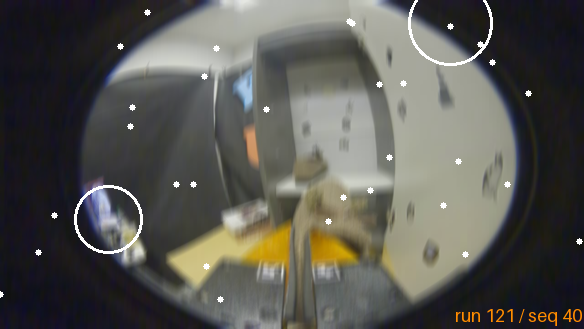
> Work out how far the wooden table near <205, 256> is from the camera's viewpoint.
43.3 cm
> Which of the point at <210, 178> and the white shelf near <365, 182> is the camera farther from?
the point at <210, 178>
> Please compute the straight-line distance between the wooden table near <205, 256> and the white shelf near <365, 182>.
72.7 cm
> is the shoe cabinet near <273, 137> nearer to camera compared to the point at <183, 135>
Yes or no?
yes
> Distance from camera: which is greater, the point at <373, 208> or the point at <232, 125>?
the point at <232, 125>
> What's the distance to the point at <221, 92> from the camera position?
93.4 cm
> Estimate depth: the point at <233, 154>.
98.8 cm
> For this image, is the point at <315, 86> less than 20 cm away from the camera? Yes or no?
no
